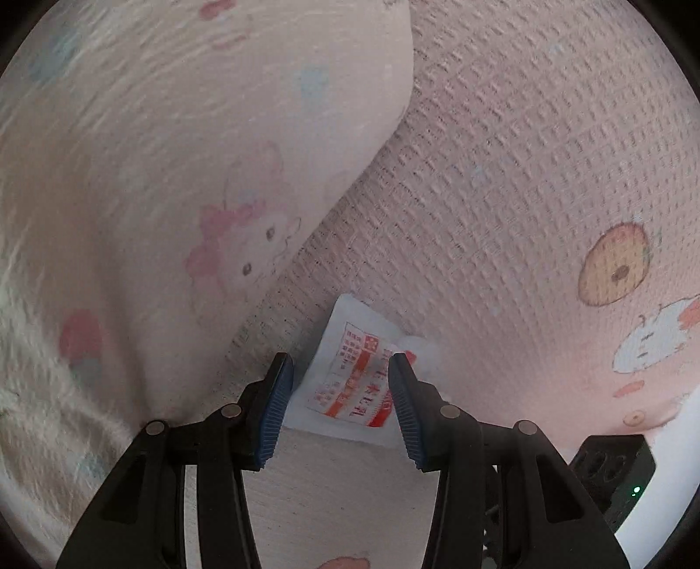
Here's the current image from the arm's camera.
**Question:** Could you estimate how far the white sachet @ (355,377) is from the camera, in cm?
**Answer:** Somewhere near 11.7 centimetres.

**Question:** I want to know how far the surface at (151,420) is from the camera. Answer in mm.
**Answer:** Close to 62 millimetres.

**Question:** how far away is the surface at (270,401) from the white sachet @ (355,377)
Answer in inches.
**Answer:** I get 1.9 inches.

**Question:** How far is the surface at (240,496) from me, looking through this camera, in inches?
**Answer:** The depth is 1.8 inches.

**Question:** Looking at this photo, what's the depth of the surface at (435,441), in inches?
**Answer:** Depth: 2.4 inches.

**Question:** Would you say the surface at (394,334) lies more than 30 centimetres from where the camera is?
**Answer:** no

